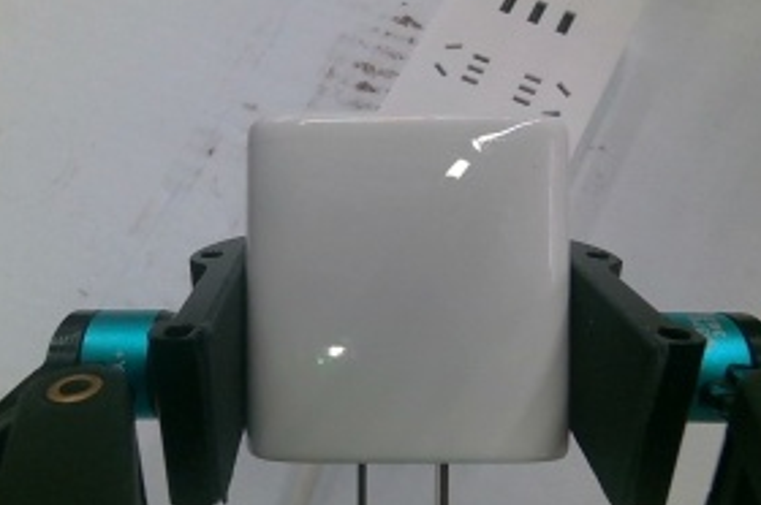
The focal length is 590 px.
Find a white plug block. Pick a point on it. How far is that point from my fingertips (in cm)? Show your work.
Where the fingertips would meet: pixel (395, 316), depth ≈ 11.4 cm
White plug block: pixel (531, 25), depth ≈ 27.4 cm
Forward = object depth − fingertip depth = 27.4 − 11.4 = 16.0 cm
Right of the fingertips ≈ 7.7 cm
Down from the fingertips ≈ -12.5 cm
Straight-line distance = √(forward² + right² + down²) = √(16.0² + 7.7² + (-12.5)²) = 21.7 cm
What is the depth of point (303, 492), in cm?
25.0
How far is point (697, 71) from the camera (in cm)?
29.0
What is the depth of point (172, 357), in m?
0.07
